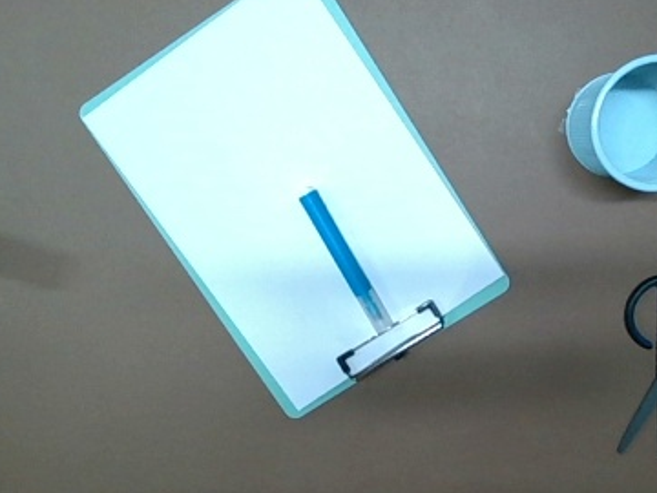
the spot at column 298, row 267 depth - 59 cm
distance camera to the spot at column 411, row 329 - 58 cm
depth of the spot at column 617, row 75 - 45 cm
